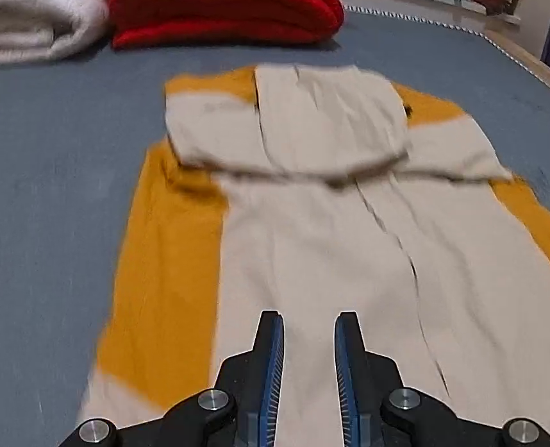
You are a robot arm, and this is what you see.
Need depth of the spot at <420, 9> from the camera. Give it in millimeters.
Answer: approx. 1369 millimeters
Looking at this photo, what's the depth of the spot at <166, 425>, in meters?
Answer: approx. 0.072 meters
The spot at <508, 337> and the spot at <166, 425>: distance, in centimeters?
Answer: approx. 41.4 centimeters
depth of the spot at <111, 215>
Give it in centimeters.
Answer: approx. 46.0 centimeters
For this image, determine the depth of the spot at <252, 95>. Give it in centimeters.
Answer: approx. 65.4 centimeters
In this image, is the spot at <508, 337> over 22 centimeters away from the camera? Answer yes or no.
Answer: yes
